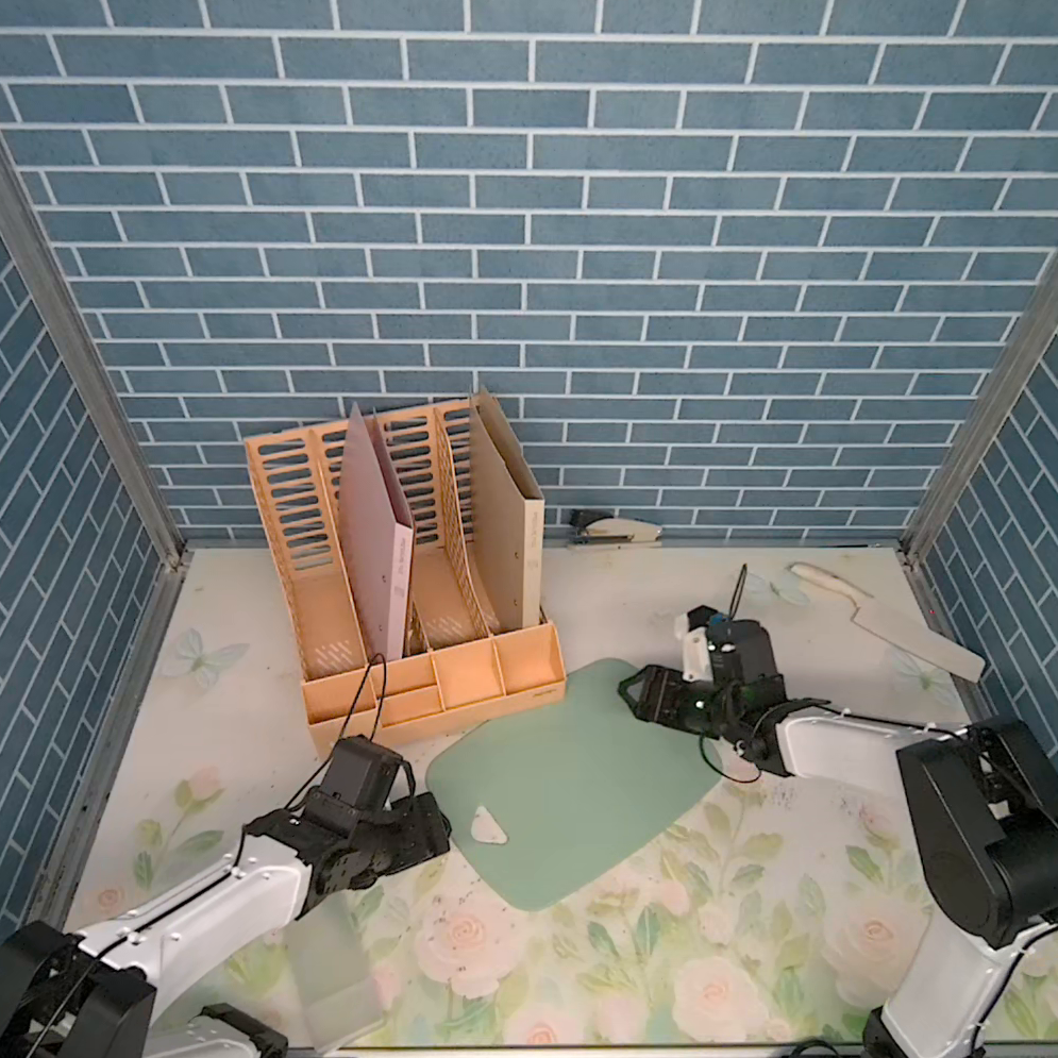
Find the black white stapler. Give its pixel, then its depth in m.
(626, 533), 1.248 m
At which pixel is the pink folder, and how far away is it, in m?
(374, 514), 0.893 m
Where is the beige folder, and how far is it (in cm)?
(508, 551), 94.6 cm
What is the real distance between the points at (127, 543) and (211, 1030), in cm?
75.8
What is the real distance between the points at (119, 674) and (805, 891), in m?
0.961
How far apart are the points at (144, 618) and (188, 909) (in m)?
0.795
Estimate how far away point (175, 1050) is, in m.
0.565
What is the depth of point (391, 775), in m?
0.728
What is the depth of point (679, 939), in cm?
85.7
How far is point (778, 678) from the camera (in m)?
0.790
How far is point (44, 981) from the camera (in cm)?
46.2
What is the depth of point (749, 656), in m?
0.780
